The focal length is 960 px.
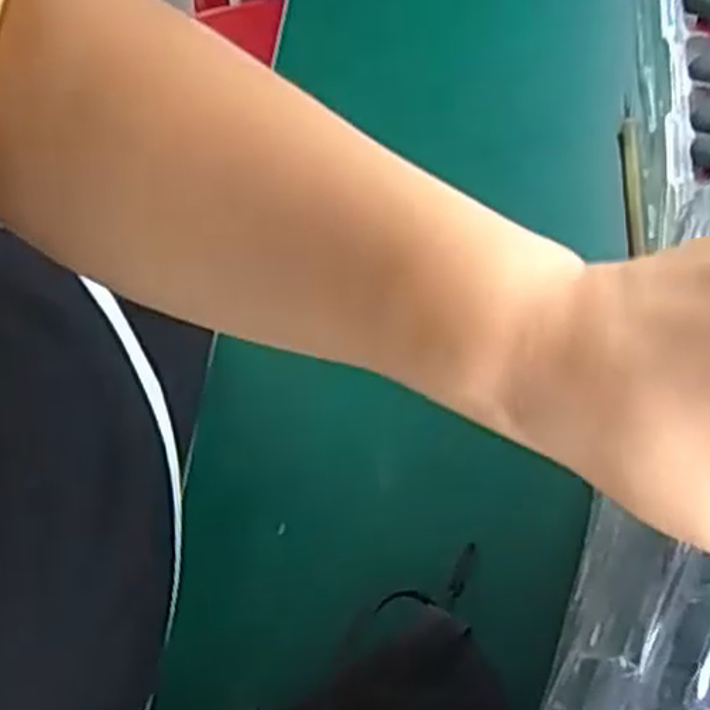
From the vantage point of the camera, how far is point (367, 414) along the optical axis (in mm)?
625

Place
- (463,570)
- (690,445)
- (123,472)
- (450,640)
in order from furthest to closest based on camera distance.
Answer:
(463,570)
(450,640)
(123,472)
(690,445)

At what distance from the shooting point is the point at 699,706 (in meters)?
0.235

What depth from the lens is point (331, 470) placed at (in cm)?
62.9

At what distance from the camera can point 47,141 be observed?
299 millimetres

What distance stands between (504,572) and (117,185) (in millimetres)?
384

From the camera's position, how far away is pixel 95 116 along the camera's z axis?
293mm

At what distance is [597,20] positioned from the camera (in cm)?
84.3

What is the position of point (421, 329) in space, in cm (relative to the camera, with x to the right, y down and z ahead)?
(1.8, -0.6, 25.0)

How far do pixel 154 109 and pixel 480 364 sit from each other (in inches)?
4.81

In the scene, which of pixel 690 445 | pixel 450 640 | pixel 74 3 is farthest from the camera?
pixel 450 640

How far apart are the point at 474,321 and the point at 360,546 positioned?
1.307 ft

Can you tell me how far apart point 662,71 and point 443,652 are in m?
0.462

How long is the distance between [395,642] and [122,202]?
0.304 m

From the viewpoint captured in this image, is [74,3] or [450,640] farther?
[450,640]

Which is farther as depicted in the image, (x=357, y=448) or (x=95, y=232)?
(x=357, y=448)

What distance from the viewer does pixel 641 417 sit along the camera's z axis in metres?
0.224

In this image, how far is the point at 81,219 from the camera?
30.6 cm

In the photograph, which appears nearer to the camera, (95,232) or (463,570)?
(95,232)

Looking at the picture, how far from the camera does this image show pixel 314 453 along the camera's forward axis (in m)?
0.631

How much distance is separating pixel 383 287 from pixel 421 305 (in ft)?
0.041

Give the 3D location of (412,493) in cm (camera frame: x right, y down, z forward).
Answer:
(3.8, 9.0, 61.9)

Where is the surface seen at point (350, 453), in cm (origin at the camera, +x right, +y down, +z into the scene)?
(-0.2, 6.5, 62.8)
